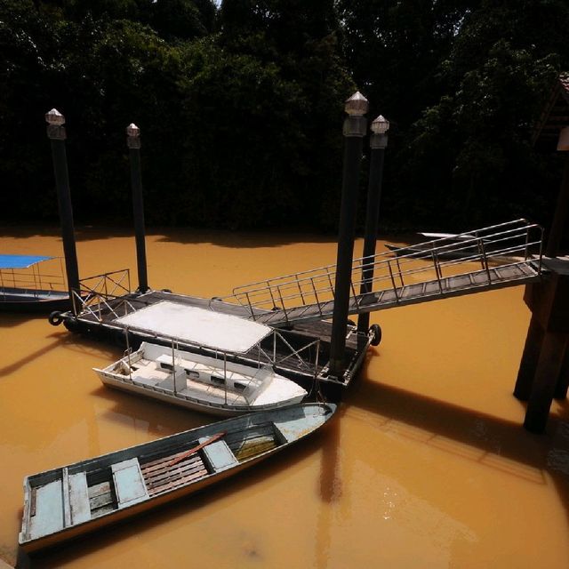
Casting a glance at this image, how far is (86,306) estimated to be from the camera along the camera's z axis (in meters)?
11.5

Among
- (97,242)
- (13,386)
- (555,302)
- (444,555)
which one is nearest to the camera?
(444,555)

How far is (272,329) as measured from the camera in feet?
29.2

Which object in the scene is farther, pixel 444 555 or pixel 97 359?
pixel 97 359

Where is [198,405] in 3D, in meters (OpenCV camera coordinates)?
(-1.75, 2.48, 8.27)

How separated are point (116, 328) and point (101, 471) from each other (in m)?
4.94

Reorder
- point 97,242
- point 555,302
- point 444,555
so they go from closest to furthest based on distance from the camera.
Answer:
point 444,555 < point 555,302 < point 97,242

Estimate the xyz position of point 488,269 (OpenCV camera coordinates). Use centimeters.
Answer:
(411, -30, 813)

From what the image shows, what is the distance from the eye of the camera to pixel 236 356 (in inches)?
366

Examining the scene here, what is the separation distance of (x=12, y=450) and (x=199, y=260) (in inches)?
570

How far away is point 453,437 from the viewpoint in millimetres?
8211

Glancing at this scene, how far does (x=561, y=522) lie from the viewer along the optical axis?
638cm

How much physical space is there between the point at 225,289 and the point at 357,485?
10.9 m

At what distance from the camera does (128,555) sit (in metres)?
5.64

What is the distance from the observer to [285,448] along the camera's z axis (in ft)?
24.3

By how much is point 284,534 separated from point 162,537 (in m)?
1.80

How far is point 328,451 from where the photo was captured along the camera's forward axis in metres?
7.75

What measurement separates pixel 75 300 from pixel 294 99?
1878 cm

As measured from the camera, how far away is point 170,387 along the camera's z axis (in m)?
8.71

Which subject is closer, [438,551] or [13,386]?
[438,551]

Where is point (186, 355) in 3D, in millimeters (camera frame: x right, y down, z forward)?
(-2378, 1711, 9781)

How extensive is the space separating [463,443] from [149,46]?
28973mm
